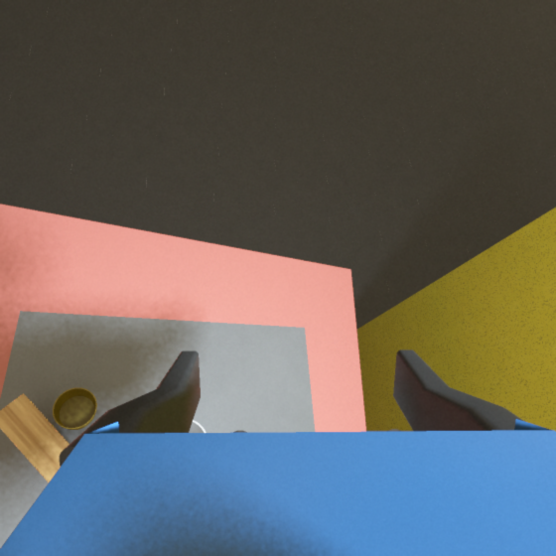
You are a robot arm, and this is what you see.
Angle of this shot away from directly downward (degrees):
33
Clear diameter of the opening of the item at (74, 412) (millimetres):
45
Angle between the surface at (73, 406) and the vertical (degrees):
90
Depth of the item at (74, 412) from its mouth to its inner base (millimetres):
36
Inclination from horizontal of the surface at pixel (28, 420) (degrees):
0
